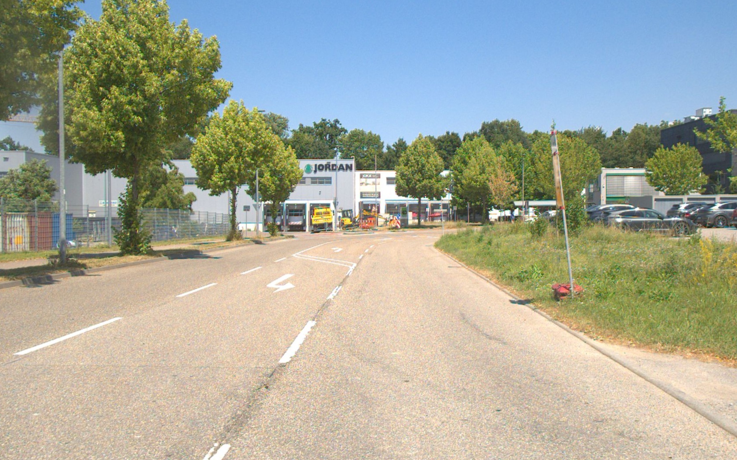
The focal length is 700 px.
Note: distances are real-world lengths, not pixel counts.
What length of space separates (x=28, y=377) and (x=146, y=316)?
4281 millimetres

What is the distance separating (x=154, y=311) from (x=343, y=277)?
7.91m

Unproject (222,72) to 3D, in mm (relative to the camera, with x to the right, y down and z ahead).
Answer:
(-5205, -5380, 25267)

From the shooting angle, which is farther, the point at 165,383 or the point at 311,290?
the point at 311,290

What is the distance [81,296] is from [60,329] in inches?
166

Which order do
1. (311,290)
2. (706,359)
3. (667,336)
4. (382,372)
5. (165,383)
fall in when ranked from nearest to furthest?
(165,383) < (382,372) < (706,359) < (667,336) < (311,290)

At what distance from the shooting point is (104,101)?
22.2m

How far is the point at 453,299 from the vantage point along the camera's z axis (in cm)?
1383

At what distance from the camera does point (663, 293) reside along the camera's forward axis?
38.2ft

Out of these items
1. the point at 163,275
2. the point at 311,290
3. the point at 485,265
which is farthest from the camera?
the point at 485,265

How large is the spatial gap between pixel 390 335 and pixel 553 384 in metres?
3.18

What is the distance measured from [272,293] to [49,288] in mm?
4944

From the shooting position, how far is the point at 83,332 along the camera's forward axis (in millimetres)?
9581

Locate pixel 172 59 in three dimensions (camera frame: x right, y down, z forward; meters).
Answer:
(-6.37, -5.30, 23.14)

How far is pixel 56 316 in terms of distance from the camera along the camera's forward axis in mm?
10946

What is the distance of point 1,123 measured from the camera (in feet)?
53.8

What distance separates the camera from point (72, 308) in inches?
473

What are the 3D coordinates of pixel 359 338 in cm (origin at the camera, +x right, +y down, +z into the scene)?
(-11, 134, 919)

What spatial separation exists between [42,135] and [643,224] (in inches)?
858

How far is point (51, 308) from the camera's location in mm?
11897

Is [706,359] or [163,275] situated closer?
[706,359]

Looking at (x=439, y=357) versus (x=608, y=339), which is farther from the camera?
(x=608, y=339)

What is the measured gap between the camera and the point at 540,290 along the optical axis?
45.1ft
